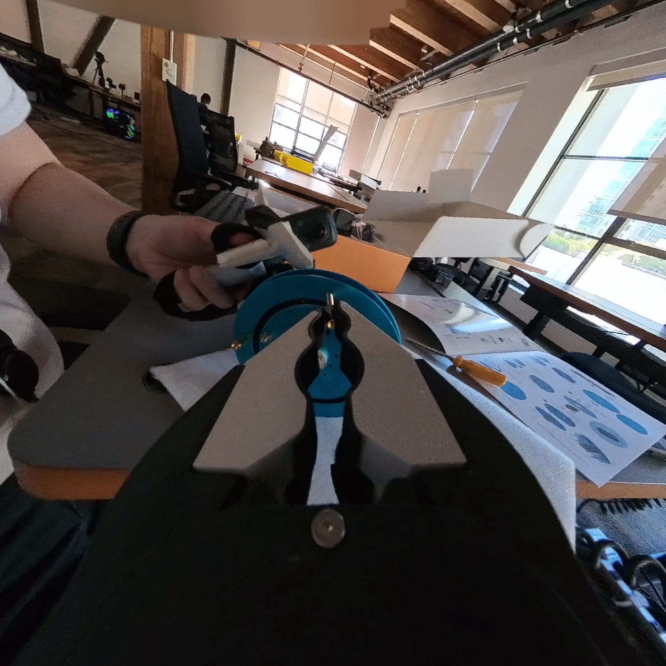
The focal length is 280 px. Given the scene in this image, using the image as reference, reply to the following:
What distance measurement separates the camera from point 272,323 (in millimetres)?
181

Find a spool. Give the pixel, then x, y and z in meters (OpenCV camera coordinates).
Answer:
(277, 306), at (-0.035, -0.017, 0.176)

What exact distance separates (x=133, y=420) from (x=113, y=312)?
29.2cm

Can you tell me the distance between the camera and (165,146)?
7.183ft

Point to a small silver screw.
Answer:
(329, 301)

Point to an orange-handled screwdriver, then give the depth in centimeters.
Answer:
(475, 373), 39.2 centimeters

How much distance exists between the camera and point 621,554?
36.9cm

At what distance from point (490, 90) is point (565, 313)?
5181 millimetres

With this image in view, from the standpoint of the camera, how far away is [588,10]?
8.711 feet

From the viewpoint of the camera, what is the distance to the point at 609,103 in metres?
3.211

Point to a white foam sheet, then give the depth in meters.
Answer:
(194, 378), 0.225 meters

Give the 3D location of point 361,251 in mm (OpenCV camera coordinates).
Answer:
(54, -151, 520)

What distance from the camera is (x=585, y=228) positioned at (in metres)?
3.321

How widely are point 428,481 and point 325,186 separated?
2383mm

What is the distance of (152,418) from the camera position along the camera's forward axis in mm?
187

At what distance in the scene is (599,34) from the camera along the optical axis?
10.237 feet

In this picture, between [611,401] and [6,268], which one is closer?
[6,268]

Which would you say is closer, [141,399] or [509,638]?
[509,638]

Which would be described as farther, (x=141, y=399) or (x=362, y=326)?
(x=141, y=399)

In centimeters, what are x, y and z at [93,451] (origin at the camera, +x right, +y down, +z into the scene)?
(-13.7, 6.8, 15.9)

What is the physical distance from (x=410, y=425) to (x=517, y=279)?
182.69 inches
